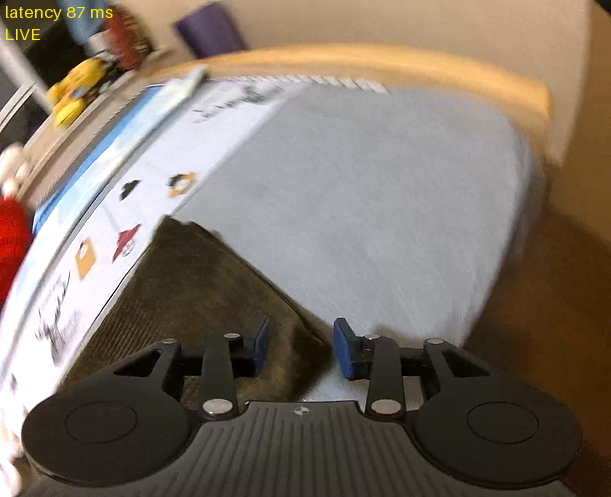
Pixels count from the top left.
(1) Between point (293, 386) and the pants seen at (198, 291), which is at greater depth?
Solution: The pants seen at (198, 291).
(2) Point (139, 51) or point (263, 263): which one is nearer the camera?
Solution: Point (263, 263).
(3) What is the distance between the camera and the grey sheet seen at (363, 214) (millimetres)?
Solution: Approx. 267 mm.
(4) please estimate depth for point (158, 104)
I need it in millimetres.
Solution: Approx. 740 mm.
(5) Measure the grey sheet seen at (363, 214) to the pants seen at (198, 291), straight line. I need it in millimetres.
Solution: Approx. 178 mm.
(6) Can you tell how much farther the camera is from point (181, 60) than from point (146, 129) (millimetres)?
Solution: Approx. 461 mm.
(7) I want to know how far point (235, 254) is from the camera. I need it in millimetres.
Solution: Approx. 300 mm.
